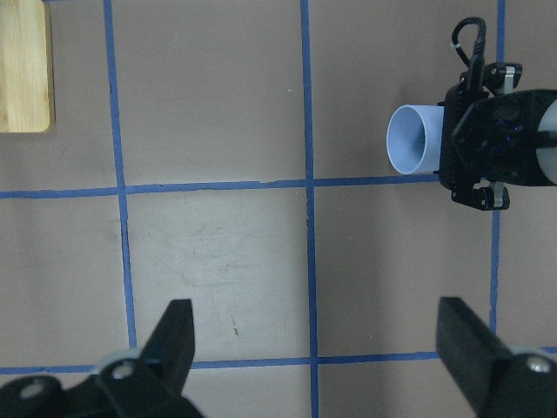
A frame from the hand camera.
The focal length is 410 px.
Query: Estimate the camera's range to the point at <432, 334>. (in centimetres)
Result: 53.9 centimetres
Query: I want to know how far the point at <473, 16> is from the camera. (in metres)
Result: 0.472 metres
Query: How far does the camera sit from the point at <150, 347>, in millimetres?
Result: 111 millimetres
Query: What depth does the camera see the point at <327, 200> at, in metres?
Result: 0.517 metres
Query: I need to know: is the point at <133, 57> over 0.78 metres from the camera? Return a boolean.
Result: false
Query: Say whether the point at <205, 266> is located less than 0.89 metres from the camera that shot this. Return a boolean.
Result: true
